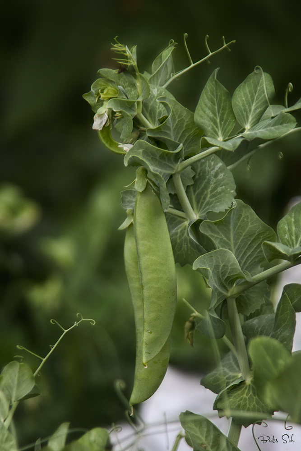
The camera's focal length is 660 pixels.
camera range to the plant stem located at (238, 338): 29.7 cm
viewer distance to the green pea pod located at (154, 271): 28.1 cm
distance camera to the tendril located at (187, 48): 32.6 cm
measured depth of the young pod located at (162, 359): 29.1 cm
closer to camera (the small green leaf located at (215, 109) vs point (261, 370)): Point (261, 370)
